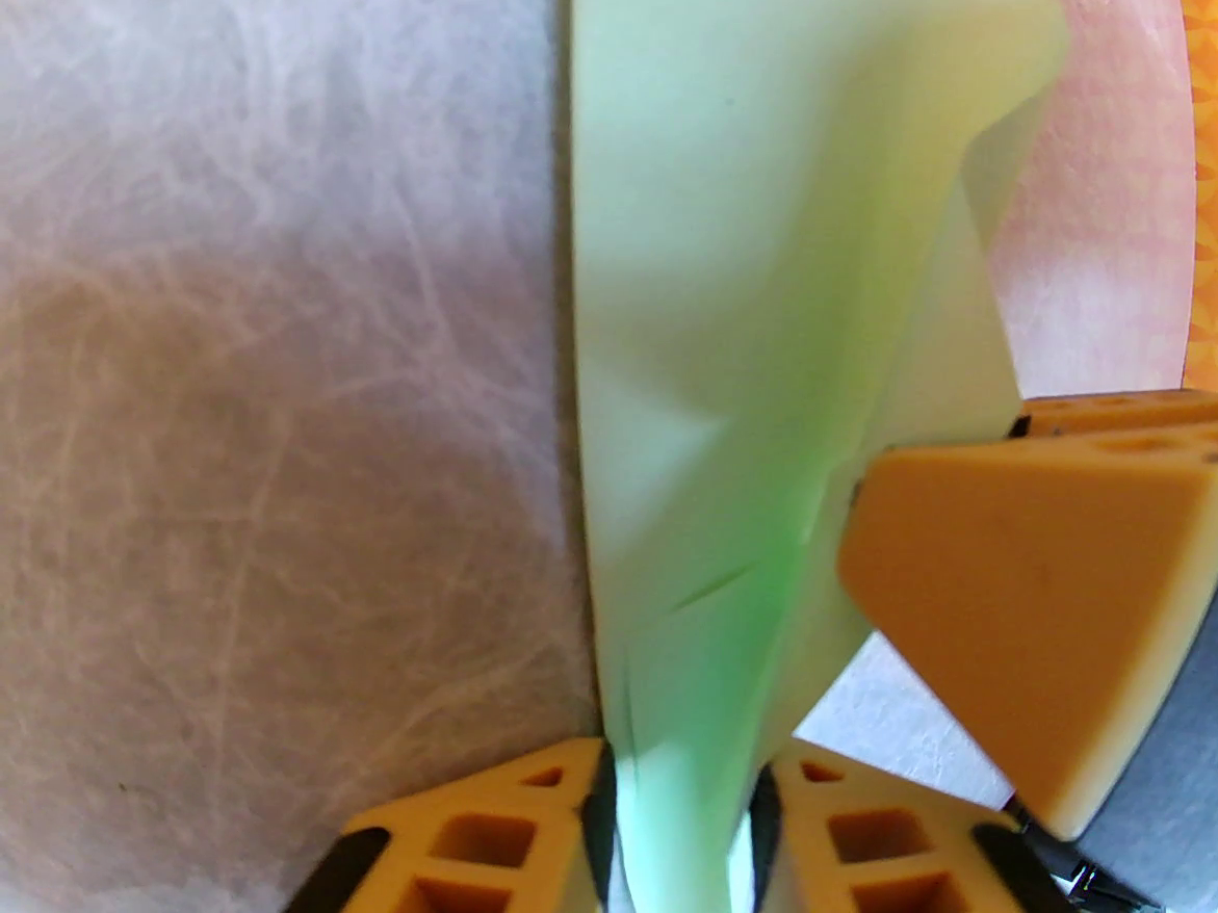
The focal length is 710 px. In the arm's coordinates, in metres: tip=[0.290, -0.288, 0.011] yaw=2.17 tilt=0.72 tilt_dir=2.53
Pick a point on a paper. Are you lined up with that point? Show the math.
Paper: at (793, 72)
Where the gripper would land, going straight down: (621, 727)
Error right in the picture ≈ 0.026 m
Error up in the picture ≈ 0.089 m
Picture right, in the arm's axes = (cos(yaw), sin(yaw)) = (cos(2.17), sin(2.17)) = (-0.564, 0.826)
Picture up, in the arm's axes = (-sin(yaw), cos(yaw)) = (-0.826, -0.564)
Move = error right × picture right + error up × picture up = 0.026 × (-0.564, 0.826) + 0.089 × (-0.826, -0.564) = (-0.088, -0.029) m
New position = tip + move = (0.290, -0.288) + (-0.088, -0.029) = (0.202, -0.317) m
Length of the move = √((-0.088)² + (-0.029)²) = 0.093 m
Lined up (within 0.02 m)? 0.093 ≥ 0.02, so no
